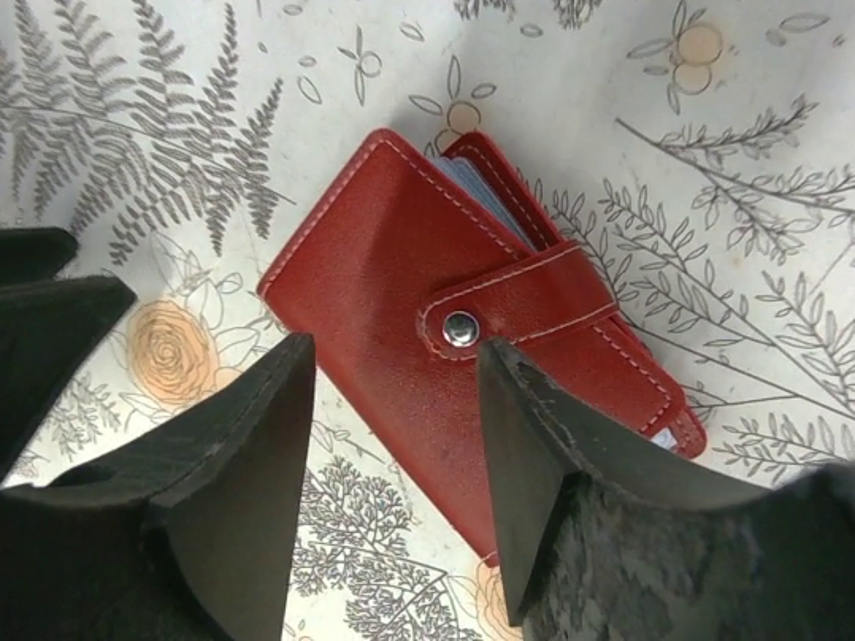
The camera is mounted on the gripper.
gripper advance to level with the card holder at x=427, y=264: 3 centimeters
